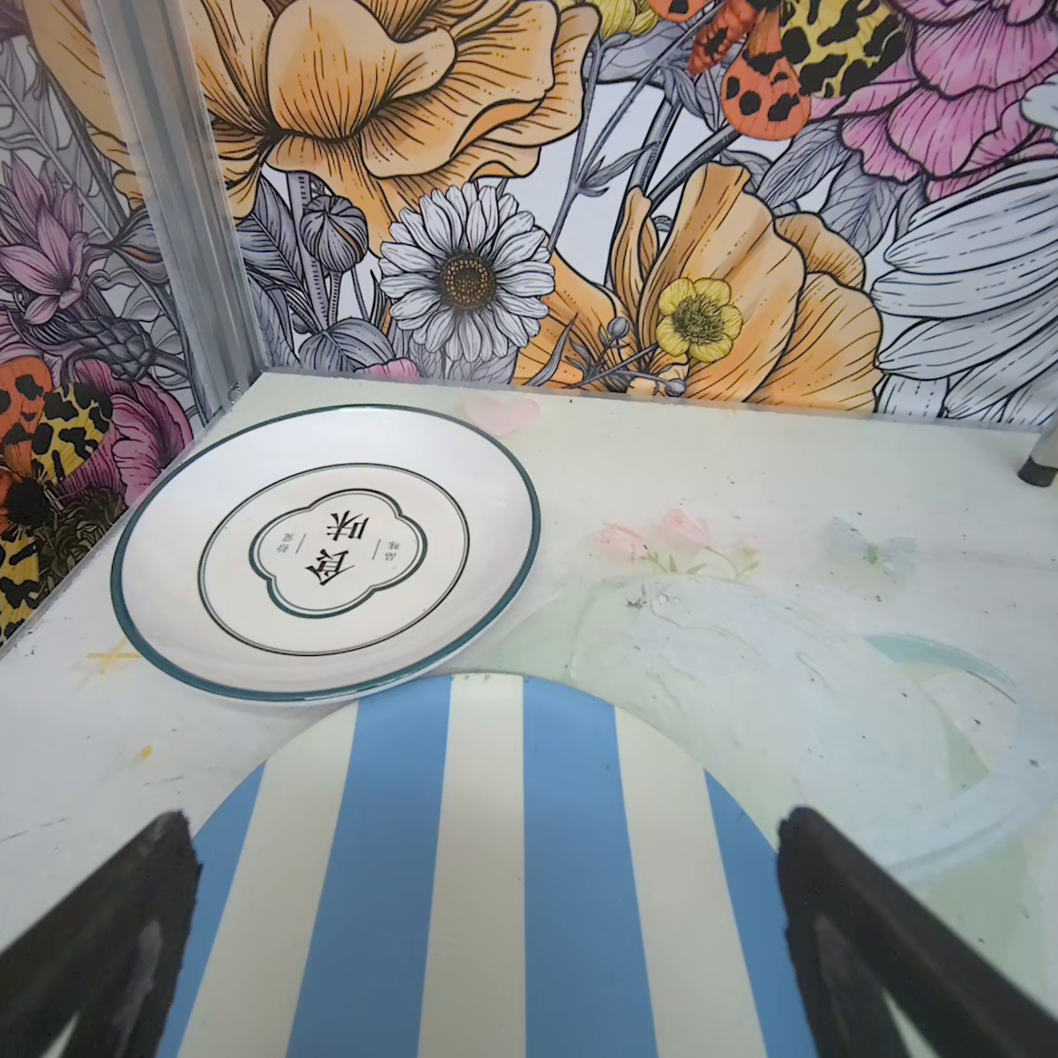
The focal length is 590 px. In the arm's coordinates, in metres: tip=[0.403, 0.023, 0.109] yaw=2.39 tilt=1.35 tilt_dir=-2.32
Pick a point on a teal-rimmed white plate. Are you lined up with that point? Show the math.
Teal-rimmed white plate: at (331, 548)
Spot straight below the gripper: (495, 1022)
Gap right in the picture ~ -0.081 m
Gap up in the picture ~ 0.176 m
Picture right, in the arm's axes = (cos(yaw), sin(yaw)) = (cos(2.39), sin(2.39)) = (-0.731, 0.683)
Picture up, in the arm's axes = (-sin(yaw), cos(yaw)) = (-0.683, -0.731)
Move = gap right * picture right + gap up * picture up = -0.081 * (-0.731, 0.683) + 0.176 * (-0.683, -0.731) = (-0.061, -0.184) m
Goal = tip + move = (0.403, 0.023) + (-0.061, -0.184) = (0.342, -0.161) m
Distance to move = sqrt((-0.061)**2 + (-0.184)**2) = 0.194 m
Lined up (within 0.02 m)? 0.194 >= 0.02, so no
